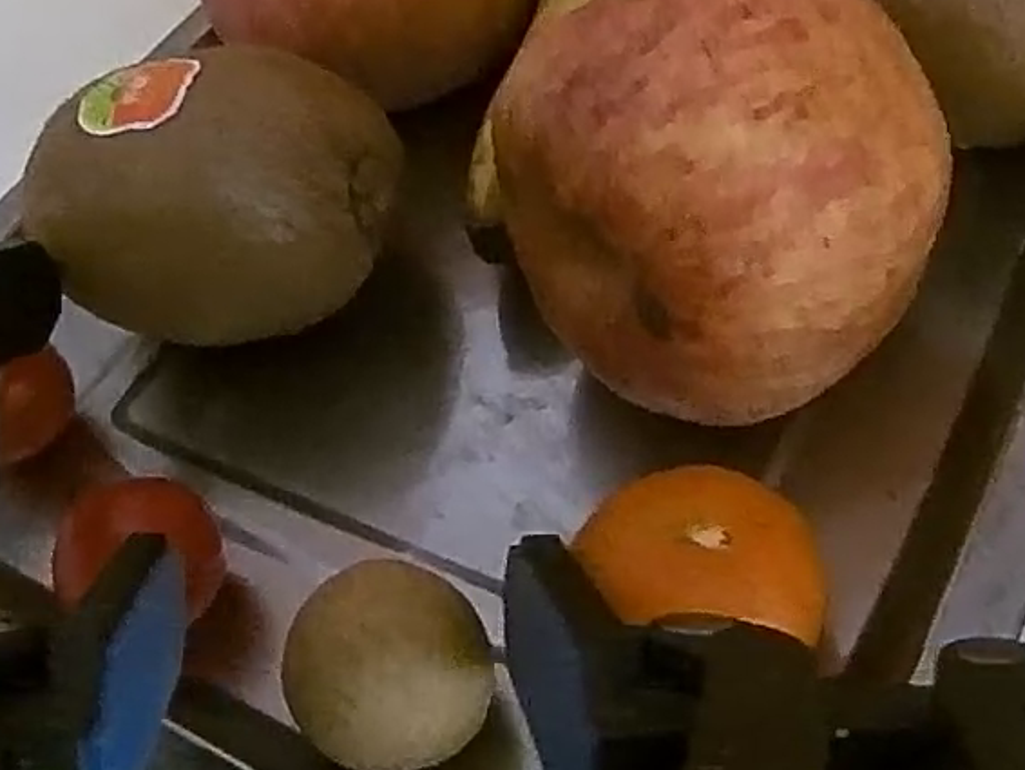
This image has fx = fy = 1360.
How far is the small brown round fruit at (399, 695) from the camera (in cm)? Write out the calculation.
Physical span ≈ 2.8 cm
Opposite edges: (338, 573), (435, 766)
Apparent span = sqrt((435 - 338)^2 + (766 - 573)^2) = 216 px
Depth = focal length * physical span / apparent span = 1360 * 2.8 / 216 = 17.6 cm
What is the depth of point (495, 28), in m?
0.26
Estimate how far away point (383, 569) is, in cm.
17.1
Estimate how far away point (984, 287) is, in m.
0.20
